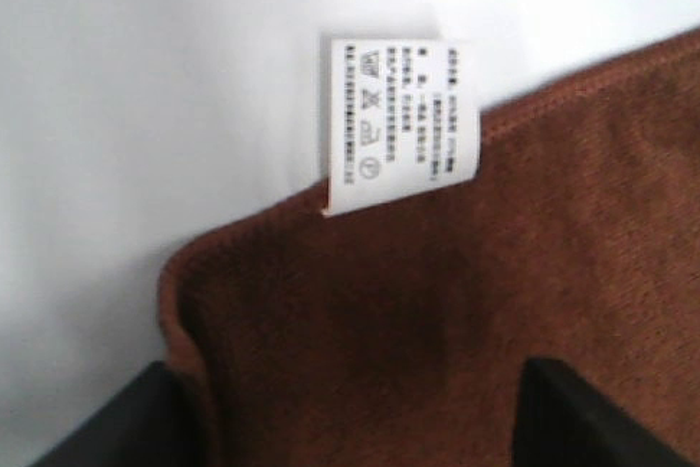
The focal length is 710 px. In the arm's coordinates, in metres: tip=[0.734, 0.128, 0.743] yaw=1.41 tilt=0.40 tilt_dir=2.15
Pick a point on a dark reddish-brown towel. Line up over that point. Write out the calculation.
Dark reddish-brown towel: pixel (630, 238)
Spot straight below the gripper: (330, 387)
Gap right in the image ~ 0.068 m
Gap up in the image ~ 0.027 m
Image right, in the arm's axes = (cos(yaw), sin(yaw)) = (cos(1.41), sin(1.41)) = (0.160, 0.987)
Image up, in the arm's axes = (-sin(yaw), cos(yaw)) = (-0.987, 0.160)
Move = gap right * image right + gap up * image up = 0.068 * (0.160, 0.987) + 0.027 * (-0.987, 0.160) = (-0.016, 0.071) m
Target = tip + move = (0.734, 0.128) + (-0.016, 0.071) = (0.718, 0.199) m
Distance to move = sqrt((-0.016)**2 + 0.071**2) = 0.073 m
Lined up before the move (within 0.02 m)? 0.073 >= 0.02, so no
